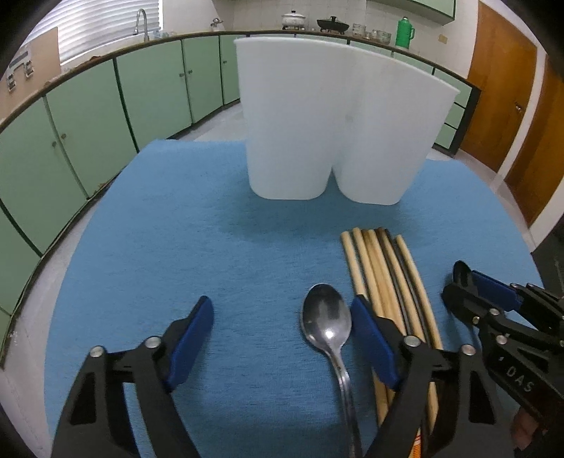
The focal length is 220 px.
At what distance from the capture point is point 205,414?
0.08 m

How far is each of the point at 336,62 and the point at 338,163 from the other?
9.7 cm

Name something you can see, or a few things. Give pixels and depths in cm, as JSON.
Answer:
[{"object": "white holder", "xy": [335, 123], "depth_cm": 11.4}, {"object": "metal spoon", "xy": [326, 318], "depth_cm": 11.0}]

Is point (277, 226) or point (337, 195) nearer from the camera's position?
point (277, 226)

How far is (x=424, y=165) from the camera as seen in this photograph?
24.5cm

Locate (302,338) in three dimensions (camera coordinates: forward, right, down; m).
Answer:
(0.111, 0.012, 0.055)

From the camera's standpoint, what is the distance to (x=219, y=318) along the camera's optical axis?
0.12m

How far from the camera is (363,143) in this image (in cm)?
13.5

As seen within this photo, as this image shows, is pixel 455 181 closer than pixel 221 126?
Yes

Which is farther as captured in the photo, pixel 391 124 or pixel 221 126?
pixel 221 126

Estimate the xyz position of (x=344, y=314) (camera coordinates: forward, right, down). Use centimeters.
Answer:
(11.1, 3.5, 4.2)

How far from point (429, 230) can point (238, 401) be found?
0.20 meters

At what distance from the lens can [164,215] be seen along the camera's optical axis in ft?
0.53

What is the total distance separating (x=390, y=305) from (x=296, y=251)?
0.07m

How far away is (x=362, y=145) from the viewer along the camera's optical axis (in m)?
0.14

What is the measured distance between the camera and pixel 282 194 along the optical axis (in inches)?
6.61

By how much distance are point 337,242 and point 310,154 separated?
2.53 inches

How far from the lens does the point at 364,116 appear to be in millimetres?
116
